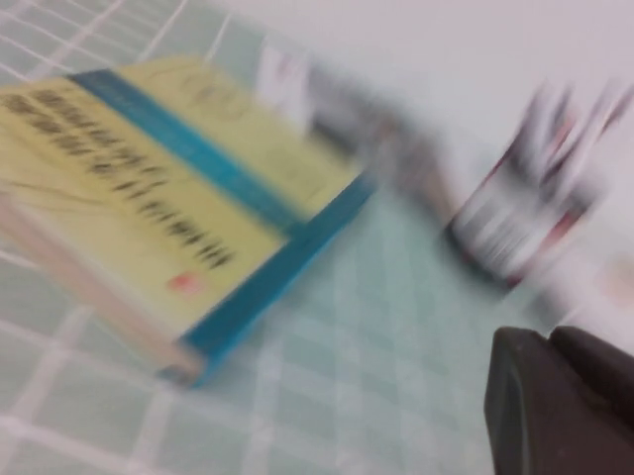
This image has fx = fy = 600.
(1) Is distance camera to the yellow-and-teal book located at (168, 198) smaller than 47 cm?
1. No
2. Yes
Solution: 2. Yes
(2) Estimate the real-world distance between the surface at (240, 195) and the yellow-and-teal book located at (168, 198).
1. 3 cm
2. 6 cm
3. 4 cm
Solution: 2. 6 cm
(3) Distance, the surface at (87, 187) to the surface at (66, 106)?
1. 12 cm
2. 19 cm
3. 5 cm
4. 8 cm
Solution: 4. 8 cm
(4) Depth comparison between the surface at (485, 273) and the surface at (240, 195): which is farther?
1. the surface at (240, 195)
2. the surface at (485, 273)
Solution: 2. the surface at (485, 273)
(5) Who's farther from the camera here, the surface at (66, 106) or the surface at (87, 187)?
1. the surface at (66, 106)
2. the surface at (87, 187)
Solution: 1. the surface at (66, 106)
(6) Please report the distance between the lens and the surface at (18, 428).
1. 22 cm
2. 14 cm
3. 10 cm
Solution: 1. 22 cm
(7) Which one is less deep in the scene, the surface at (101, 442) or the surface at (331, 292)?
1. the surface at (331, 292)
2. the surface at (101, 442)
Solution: 2. the surface at (101, 442)
